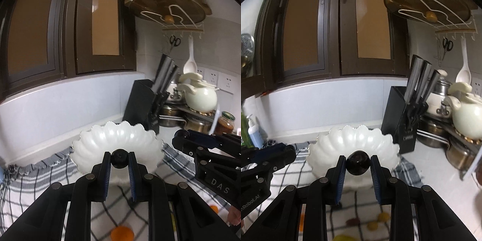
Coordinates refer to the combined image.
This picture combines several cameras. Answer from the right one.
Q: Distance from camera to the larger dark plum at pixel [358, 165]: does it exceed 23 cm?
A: No
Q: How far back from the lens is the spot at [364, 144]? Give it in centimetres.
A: 42.6 cm
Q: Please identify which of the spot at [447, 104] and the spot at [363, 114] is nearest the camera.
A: The spot at [447, 104]
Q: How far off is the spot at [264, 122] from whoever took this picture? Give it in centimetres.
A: 39.2 cm
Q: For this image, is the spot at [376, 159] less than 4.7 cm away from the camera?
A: No
